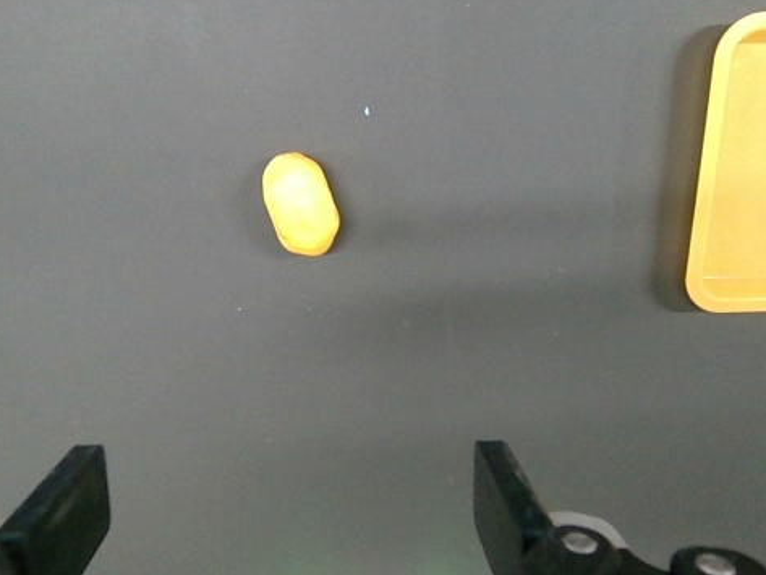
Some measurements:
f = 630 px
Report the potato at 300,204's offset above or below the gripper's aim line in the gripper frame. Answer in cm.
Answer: up 6.5
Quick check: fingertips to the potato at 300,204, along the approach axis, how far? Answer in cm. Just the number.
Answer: 37.0
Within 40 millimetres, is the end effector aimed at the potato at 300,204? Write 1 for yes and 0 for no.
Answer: 0
